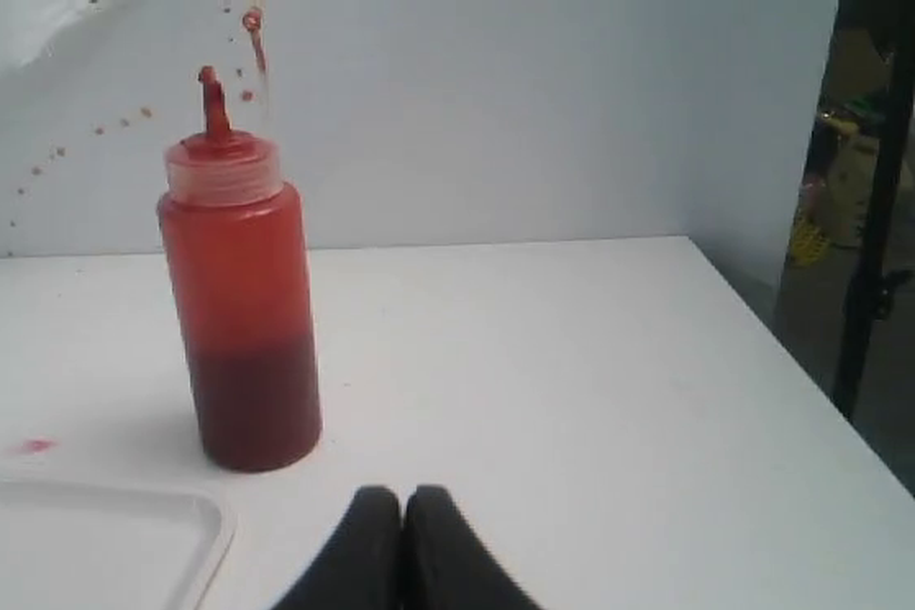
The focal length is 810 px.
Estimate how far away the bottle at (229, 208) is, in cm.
41.9
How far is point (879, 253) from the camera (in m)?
0.74
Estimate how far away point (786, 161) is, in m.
0.69
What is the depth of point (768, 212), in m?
0.72
